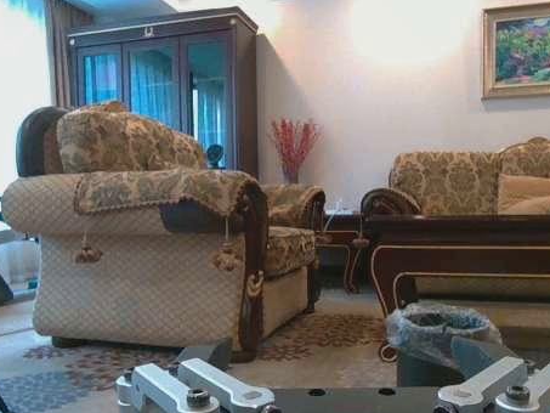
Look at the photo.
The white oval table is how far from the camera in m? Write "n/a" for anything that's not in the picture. n/a
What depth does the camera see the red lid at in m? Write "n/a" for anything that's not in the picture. n/a
At what distance from the camera does the bin appear in m? Write "n/a" for anything that's not in the picture. 1.01 metres
What's the straight distance from the surface at <446, 338> over to the surface at <500, 120> in m? 2.86 metres
